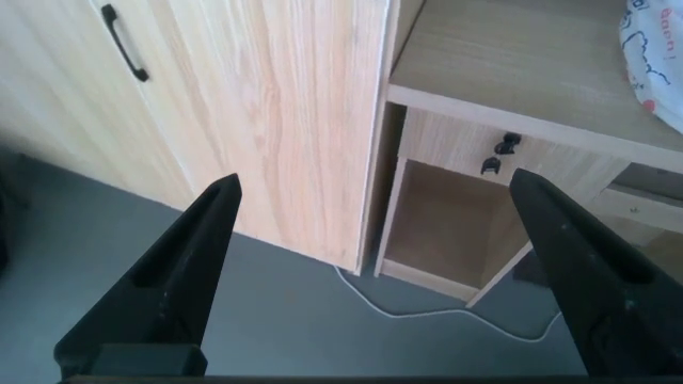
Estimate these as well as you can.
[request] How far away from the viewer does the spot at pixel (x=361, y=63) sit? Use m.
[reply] 0.462
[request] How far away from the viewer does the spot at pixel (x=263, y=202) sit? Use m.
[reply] 0.845
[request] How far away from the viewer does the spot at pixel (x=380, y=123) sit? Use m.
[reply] 0.549
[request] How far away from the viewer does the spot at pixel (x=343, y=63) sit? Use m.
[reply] 0.470
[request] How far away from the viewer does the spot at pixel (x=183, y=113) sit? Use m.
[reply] 0.675
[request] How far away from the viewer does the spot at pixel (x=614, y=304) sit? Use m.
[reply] 0.081
